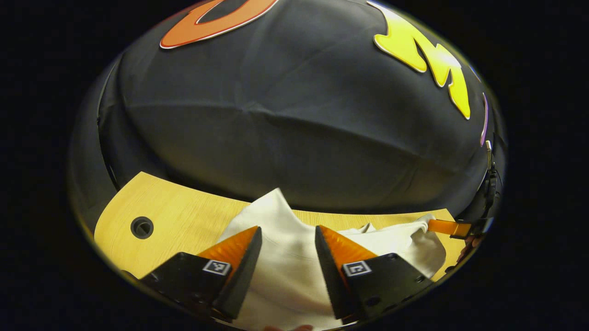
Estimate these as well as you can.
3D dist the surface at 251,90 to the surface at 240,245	19 cm.
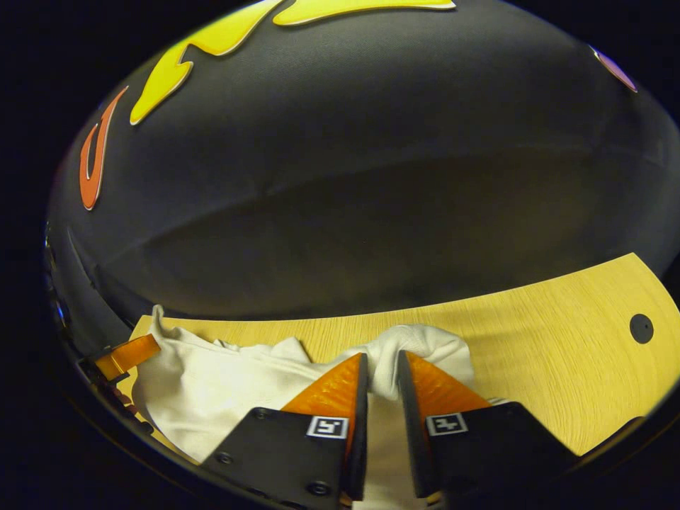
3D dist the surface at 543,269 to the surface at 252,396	39 cm.
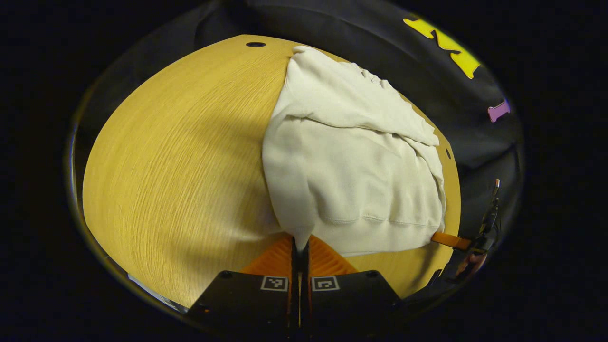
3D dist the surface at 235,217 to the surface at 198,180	6 cm.
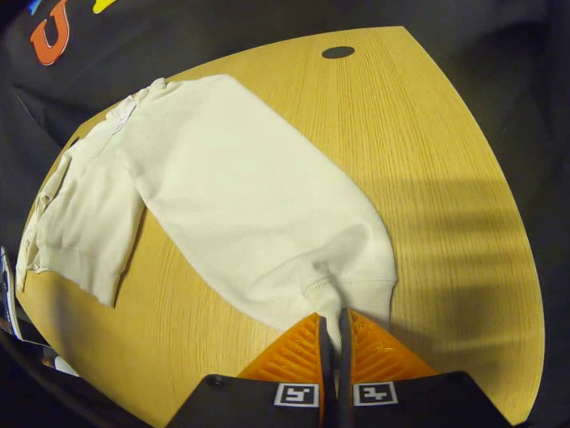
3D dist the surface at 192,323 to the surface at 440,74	42 cm.
